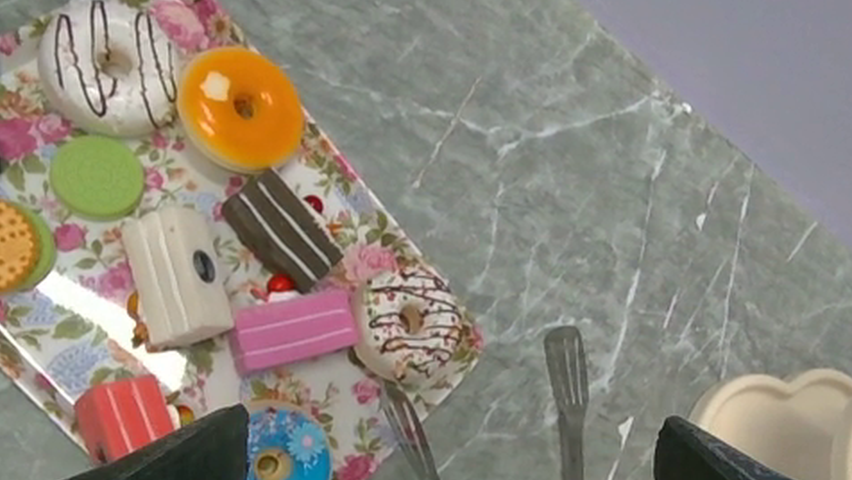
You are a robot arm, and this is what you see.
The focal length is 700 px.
Query: Suppose the robot is aiming for the white doughnut at x=108, y=61 but is positioned above the orange doughnut at x=238, y=106 by mistake. To fix this, should it move right or left?
a. left
b. right
Result: a
Query: Suppose two grippers wait at opposite side edges of the image. Which one, right or left, has the longer reach to the orange doughnut at x=238, y=106?
a. left
b. right
Result: b
Query: In a sideways sweep starting at the far right edge of the camera view, does the gripper line up with the white doughnut at x=108, y=61 after or before its current spot?
a. before
b. after
Result: b
